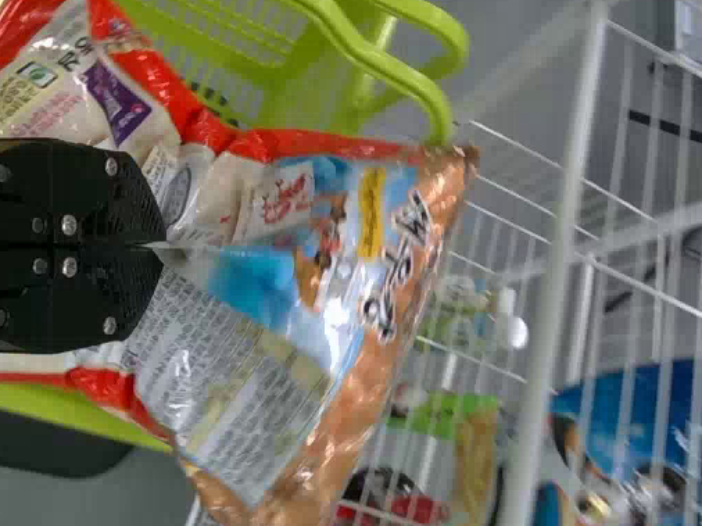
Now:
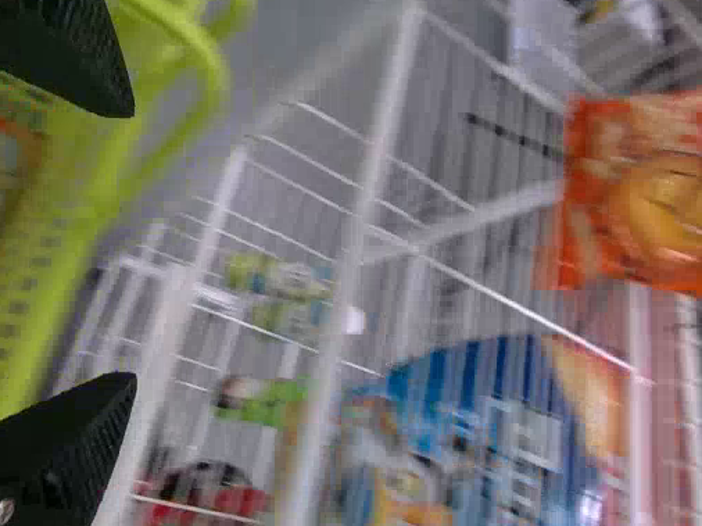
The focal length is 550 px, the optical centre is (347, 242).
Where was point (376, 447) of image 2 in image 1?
[560, 467]
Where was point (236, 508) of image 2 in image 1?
[411, 515]
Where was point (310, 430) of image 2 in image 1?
[522, 449]
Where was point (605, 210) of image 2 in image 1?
out of view
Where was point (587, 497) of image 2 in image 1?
out of view
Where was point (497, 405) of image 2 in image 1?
out of view
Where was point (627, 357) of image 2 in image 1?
out of view
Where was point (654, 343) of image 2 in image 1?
out of view
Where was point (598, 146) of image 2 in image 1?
out of view
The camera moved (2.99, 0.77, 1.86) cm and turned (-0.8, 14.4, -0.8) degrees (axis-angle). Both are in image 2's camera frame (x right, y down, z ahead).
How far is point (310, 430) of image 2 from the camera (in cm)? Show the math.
In image 1: (522, 449)
Lens distortion: small
With the camera's turn undone = (522, 449) rotated by (0.8, -14.4, 0.8) degrees = (375, 433)
Shift in x = 375 - 310 = 65 px
Pixels from centre = 375 - 347 = 28 px
Depth = (focal length · move right - pixels from centre · move ahead) / shift = (550 · 2.99 - 28 · 1.86) / 65 = (1644.5 - 52.08) / 65 = 1592.42 / 65 = 24.5 cm
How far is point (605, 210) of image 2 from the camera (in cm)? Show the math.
In image 1: out of view, so can't triangulate
Depth by eye ≈ 35.4 cm
